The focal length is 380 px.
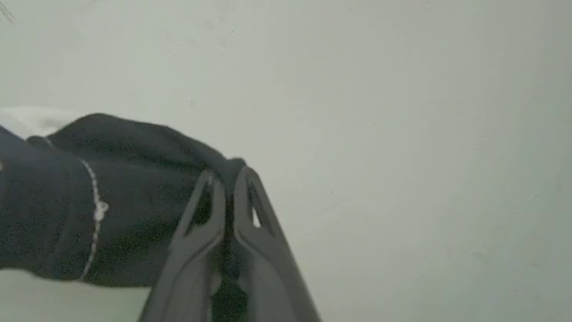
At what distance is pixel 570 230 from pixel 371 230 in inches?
5.56

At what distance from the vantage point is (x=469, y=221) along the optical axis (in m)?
0.311

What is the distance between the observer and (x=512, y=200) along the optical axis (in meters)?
0.310

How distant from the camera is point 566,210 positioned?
1.008 ft

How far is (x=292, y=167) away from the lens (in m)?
0.325

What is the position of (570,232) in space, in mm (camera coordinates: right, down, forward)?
(206, 52, 307)

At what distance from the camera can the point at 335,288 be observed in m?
0.300

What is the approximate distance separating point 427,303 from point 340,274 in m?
0.071

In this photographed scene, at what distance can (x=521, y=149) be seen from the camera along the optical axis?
12.35 inches

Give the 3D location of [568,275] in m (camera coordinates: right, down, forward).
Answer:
(0.204, 0.082, 0.307)

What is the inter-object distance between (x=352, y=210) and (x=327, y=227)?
24mm

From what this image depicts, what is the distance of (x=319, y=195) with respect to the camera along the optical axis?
31.8cm

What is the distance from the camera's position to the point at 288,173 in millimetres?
324

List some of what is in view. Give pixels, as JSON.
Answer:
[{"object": "garment", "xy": [127, 200]}]
